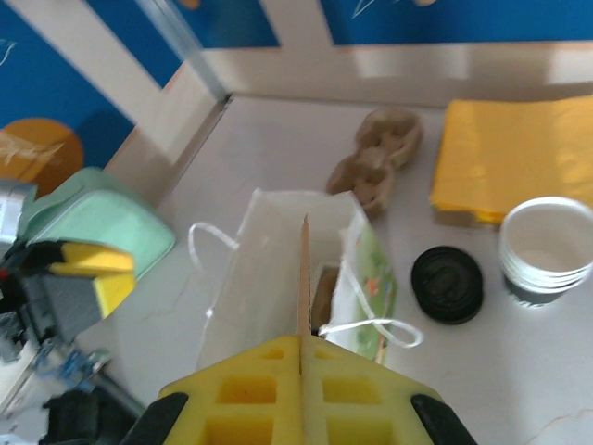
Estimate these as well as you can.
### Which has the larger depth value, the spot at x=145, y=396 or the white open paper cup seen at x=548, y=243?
The spot at x=145, y=396

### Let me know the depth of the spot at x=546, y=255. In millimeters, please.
380 millimeters

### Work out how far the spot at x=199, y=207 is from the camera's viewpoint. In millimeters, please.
821 millimeters

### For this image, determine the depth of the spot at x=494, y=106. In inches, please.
23.0 inches

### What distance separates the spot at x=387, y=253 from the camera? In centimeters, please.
59.6 centimeters

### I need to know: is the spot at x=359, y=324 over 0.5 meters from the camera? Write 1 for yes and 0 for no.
0

